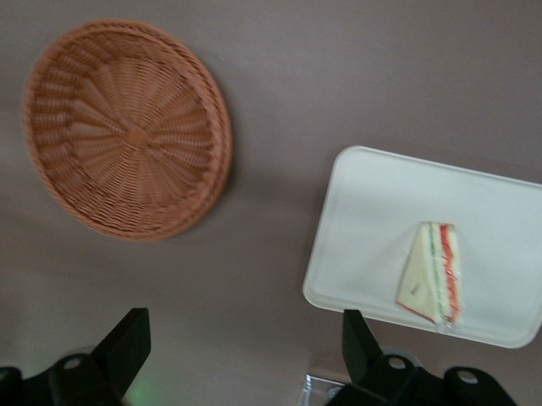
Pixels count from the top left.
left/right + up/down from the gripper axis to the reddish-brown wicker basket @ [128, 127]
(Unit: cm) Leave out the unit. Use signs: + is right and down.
-19.7, -11.5

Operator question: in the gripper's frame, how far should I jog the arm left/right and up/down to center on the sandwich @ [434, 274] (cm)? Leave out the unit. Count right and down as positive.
23.6, 8.8

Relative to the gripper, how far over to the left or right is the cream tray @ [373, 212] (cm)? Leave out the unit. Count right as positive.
16.5

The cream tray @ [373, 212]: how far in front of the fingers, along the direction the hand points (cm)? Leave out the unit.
33.4

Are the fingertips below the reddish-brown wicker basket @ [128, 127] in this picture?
yes

